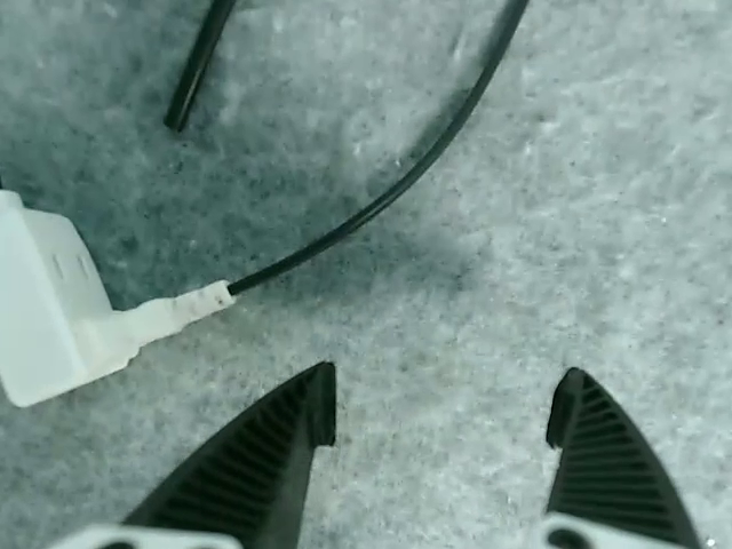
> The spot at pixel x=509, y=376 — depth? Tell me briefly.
That's 156 mm.
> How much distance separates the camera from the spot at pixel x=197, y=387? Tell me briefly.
154 mm from the camera.
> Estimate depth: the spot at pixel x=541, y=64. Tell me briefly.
That's 151 mm.
